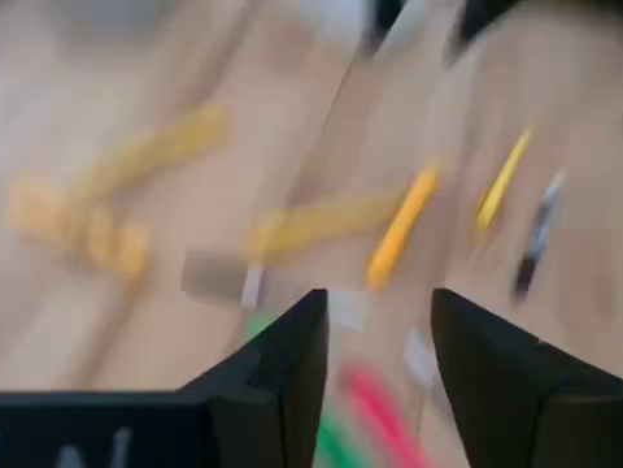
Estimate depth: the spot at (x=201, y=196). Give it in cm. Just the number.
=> 35.3
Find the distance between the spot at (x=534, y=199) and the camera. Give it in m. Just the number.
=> 0.370
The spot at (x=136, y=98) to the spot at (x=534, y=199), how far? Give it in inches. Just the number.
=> 15.0
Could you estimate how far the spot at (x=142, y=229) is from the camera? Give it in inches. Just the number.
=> 13.2
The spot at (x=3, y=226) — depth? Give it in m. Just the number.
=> 0.330
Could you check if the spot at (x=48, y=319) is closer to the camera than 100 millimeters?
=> no
